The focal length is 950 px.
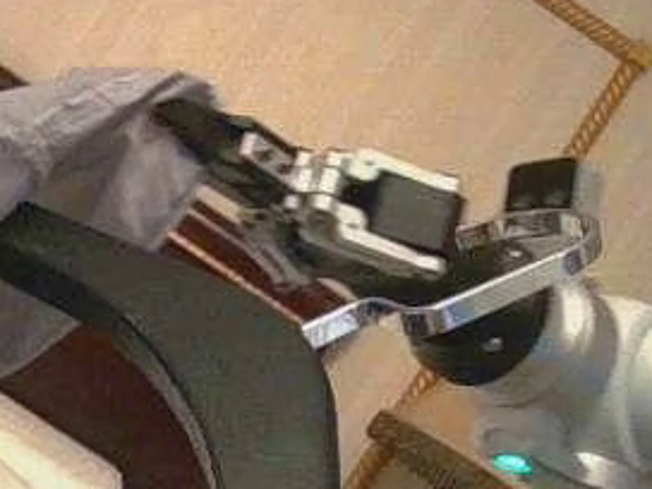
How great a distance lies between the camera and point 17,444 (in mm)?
1309

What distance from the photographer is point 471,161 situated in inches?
79.50

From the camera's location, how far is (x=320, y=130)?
1.985 metres

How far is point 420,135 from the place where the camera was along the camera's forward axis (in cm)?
200.9

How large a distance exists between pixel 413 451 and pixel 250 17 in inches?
37.07

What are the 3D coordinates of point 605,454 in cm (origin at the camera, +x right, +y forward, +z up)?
(13.4, 46.6, -10.2)

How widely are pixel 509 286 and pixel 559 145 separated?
1.728 m

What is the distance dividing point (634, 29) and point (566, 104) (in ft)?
0.729

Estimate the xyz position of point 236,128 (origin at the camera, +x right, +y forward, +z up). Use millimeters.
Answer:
(-32, 334, 40)

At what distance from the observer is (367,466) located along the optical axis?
6.038ft

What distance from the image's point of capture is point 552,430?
1.473ft

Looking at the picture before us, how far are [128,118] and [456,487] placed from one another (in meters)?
1.435

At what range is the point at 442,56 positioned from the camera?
2.045 m

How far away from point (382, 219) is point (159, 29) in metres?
1.714

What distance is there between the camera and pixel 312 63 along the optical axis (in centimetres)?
200.0

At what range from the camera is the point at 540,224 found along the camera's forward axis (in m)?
0.461

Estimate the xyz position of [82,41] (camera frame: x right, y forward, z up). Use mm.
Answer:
(-498, 1935, 410)
